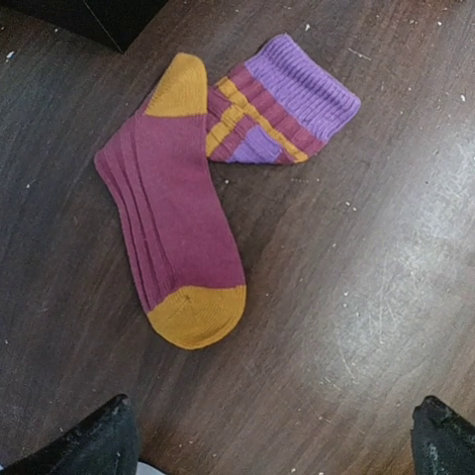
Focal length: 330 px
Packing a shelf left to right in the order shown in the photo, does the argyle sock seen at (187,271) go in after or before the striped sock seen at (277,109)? Before
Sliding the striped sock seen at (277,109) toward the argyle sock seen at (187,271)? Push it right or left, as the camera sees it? Left
